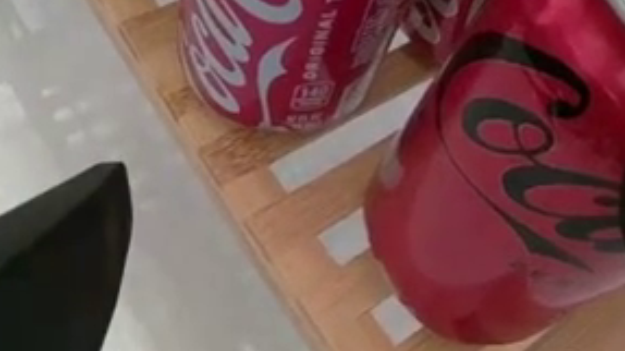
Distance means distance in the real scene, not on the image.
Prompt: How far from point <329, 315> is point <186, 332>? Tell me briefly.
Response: It comes to 17.7 cm.

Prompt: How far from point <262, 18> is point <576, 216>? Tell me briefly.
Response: It comes to 8.3 cm.

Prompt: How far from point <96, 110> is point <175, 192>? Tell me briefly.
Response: It comes to 7.0 cm.

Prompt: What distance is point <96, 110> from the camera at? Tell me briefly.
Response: Close to 40.8 cm.

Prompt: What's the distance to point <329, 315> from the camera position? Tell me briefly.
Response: Depth: 20.6 cm.

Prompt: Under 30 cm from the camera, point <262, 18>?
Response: Yes

